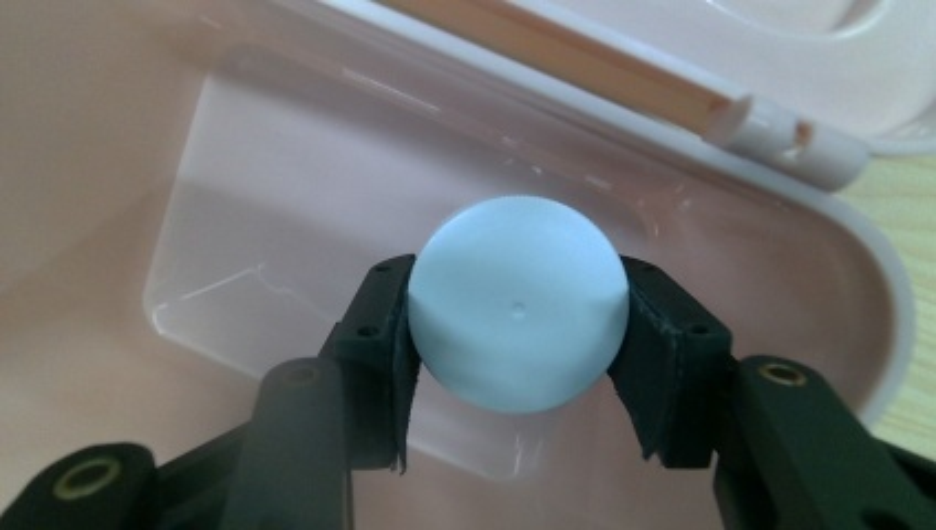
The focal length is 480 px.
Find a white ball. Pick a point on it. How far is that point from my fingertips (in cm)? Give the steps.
Where the fingertips would meet: at (505, 292), depth ≈ 11.2 cm
White ball: at (517, 281), depth ≈ 8.7 cm
Ahead = object depth - fingertip depth = 8.7 - 11.2 = -2.5 cm
Right of the fingertips ≈ 0.0 cm
Down from the fingertips ≈ -0.3 cm
Distance = √(ahead² + right² + down²) = √((-2.5)² + 0.0² + (-0.3)²) = 2.5 cm
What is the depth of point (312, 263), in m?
0.218
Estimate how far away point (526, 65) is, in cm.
7.9
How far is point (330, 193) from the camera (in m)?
0.211
